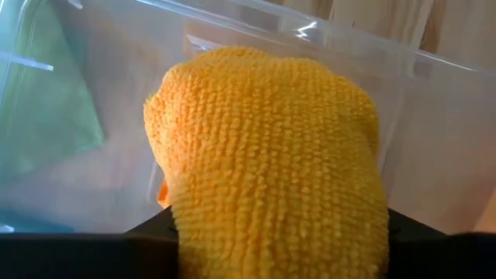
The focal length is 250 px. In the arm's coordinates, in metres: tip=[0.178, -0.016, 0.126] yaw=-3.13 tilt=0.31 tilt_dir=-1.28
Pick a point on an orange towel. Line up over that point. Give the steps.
Orange towel: pixel (271, 155)
Spot straight below the gripper: (273, 154)
Error right in the image ≈ -0.001 m
Error up in the image ≈ 0.019 m
Image right, in the arm's axes = (cos(yaw), sin(yaw)) = (cos(-3.13), sin(-3.13)) = (-1.000, -0.012)
Image up, in the arm's axes = (-sin(yaw), cos(yaw)) = (0.012, -1.000)
Move = error right × image right + error up × image up = -0.001 × (-1.000, -0.012) + 0.019 × (0.012, -1.000) = (0.001, -0.019) m
New position = tip + move = (0.178, -0.016) + (0.001, -0.019) = (0.179, -0.035) m
Distance to move = √(0.001² + (-0.019)²) = 0.019 m
Already lined up (within 0.02 m)? 0.019 < 0.02, so yes
